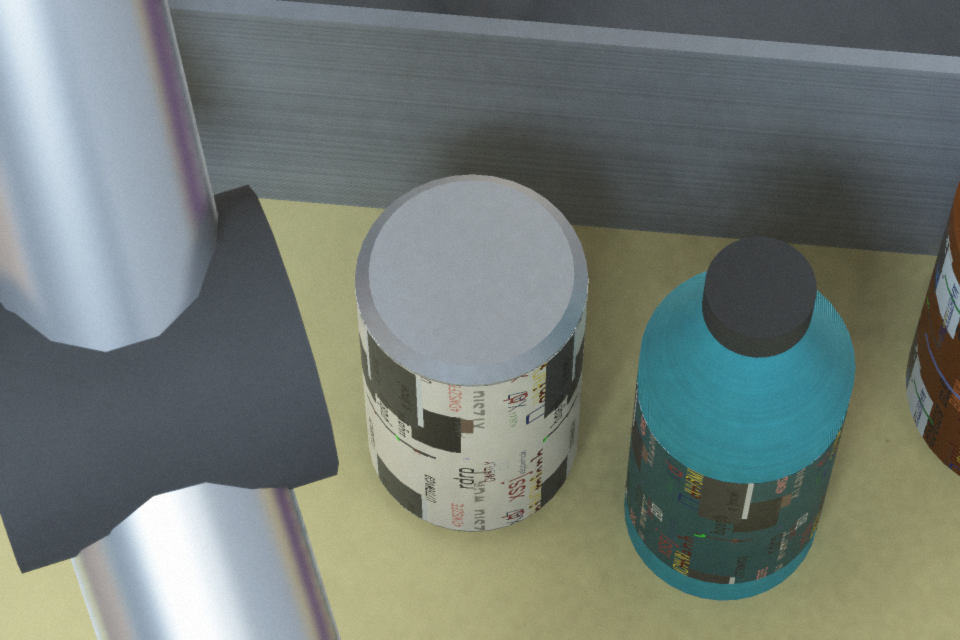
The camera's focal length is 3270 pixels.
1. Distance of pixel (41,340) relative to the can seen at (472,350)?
Close to 359 mm.
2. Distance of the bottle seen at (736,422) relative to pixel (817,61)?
Close to 119 mm.
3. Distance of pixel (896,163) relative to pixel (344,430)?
Close to 192 mm.
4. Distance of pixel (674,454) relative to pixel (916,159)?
Close to 141 mm.
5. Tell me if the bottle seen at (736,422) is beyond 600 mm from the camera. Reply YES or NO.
YES
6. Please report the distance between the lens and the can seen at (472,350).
Around 912 mm.
